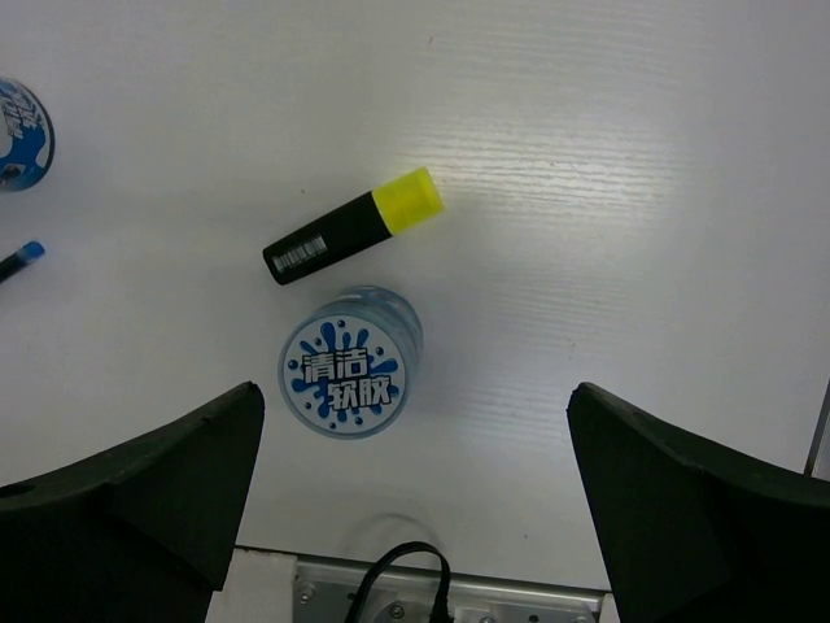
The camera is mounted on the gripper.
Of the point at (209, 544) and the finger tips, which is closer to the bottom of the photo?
The point at (209, 544)
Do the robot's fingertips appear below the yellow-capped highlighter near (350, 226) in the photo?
Yes
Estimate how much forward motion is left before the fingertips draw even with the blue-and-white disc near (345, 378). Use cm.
~5.4 centimetres
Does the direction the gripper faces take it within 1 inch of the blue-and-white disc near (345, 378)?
No
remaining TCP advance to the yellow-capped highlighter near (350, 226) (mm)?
~138 millimetres
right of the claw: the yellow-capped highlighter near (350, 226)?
No
